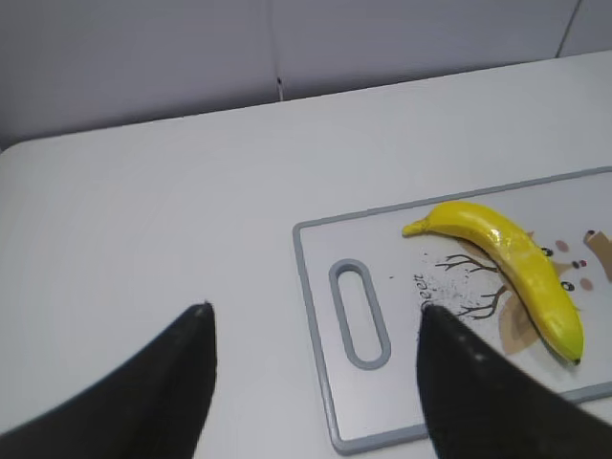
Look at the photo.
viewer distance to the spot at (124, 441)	0.067 metres
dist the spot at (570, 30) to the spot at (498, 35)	0.095 metres
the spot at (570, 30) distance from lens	0.625 metres
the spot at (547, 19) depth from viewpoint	0.616 metres
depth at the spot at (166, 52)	0.576 metres
